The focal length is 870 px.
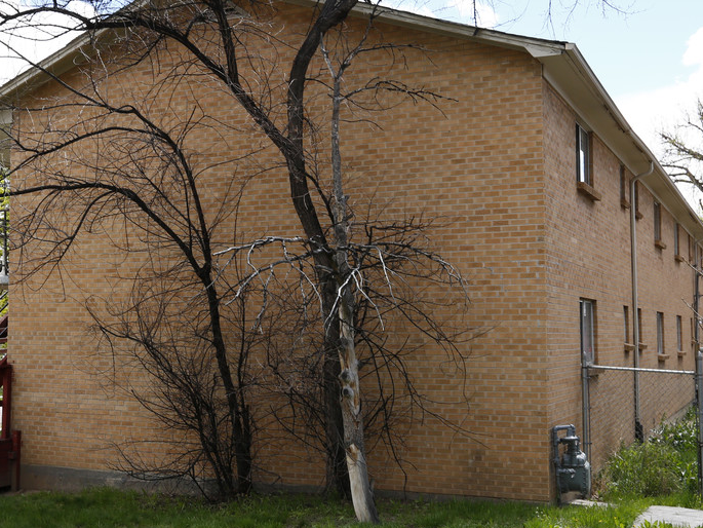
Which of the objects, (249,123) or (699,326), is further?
(699,326)

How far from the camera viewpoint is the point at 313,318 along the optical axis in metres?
9.92

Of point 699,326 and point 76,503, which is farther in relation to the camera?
point 699,326

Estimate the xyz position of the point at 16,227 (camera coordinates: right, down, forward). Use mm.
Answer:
(-4127, -450, 10450)

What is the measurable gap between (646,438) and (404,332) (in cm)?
785

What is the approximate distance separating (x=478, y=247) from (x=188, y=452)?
4.33m

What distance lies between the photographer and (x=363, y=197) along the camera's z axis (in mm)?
10816

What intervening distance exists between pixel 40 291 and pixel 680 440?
10.9 metres

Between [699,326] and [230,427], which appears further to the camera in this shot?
[699,326]

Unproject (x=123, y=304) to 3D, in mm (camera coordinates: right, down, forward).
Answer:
(-3115, 555, 11708)

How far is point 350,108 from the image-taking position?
10.9 meters

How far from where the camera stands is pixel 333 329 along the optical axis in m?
9.53

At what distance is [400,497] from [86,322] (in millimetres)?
4939

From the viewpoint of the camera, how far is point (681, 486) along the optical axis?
11.1 m

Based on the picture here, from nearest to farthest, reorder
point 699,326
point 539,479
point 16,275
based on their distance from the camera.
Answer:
point 539,479 < point 16,275 < point 699,326

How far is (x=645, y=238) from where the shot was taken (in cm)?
1877

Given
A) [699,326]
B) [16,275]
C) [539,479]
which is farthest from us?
[699,326]

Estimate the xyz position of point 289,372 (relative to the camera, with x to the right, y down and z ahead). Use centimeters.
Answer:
(-72, 125, 1007)

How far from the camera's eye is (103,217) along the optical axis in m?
10.5

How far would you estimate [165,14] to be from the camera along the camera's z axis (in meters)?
9.29

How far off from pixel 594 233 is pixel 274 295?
214 inches

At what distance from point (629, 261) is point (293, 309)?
8.35 m

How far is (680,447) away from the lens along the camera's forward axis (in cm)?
1478
